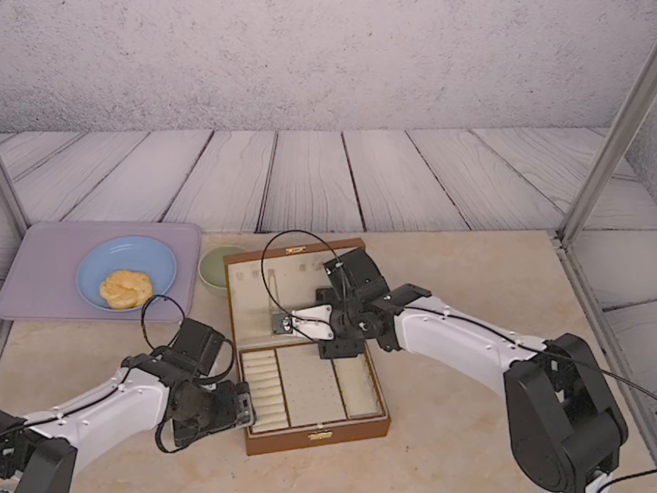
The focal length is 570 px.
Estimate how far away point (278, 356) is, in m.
0.971
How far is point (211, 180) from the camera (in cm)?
115.9
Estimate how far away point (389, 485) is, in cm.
87.9
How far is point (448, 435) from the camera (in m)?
0.938
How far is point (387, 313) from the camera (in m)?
0.696
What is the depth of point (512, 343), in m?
0.579
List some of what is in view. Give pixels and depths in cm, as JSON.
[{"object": "thin silver jewelry chain", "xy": [151, 472], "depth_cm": 90.3}, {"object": "yellow bread pastry", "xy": [123, 289], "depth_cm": 109.6}, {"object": "blue plate", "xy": [121, 252], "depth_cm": 119.0}, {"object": "lavender rectangular tray", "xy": [54, 251], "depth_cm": 120.8}]
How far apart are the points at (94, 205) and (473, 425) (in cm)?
85.5
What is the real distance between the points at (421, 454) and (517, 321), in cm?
34.9
